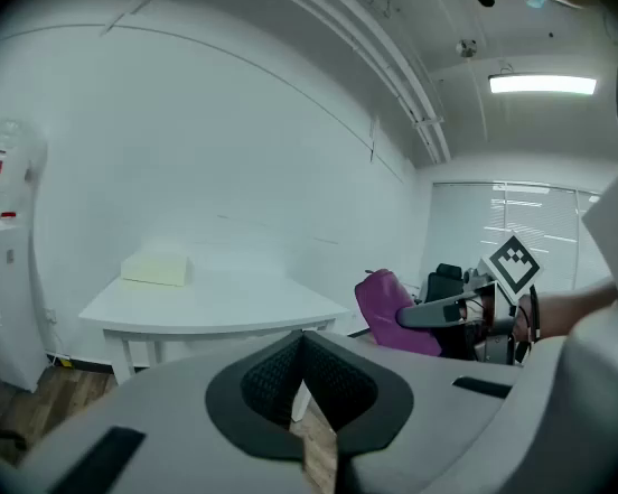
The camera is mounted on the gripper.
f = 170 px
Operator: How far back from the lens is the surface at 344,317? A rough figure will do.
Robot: approx. 75 cm
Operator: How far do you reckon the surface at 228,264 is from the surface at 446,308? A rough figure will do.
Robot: approx. 107 cm
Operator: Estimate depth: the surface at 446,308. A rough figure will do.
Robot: approx. 15 cm
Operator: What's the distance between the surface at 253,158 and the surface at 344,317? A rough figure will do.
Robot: approx. 109 cm
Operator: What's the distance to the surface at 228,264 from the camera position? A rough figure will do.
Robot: approx. 100 cm
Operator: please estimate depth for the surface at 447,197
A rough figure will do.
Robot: approx. 244 cm
